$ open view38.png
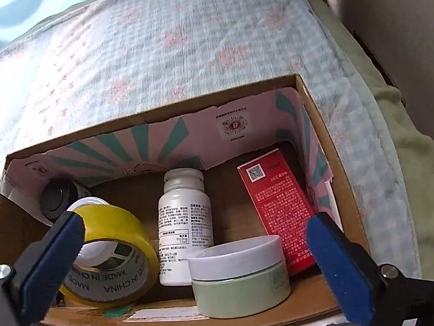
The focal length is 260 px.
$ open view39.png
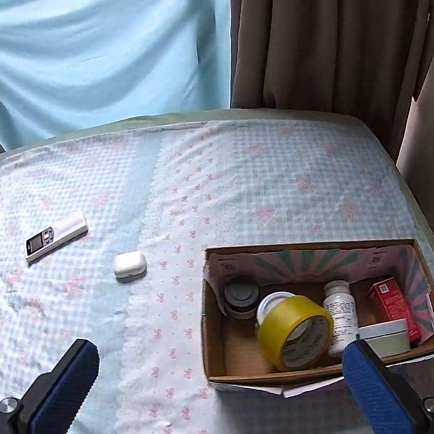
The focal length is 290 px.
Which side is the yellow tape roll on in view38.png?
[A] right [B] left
[B] left
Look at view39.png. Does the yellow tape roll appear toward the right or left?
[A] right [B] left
[A] right
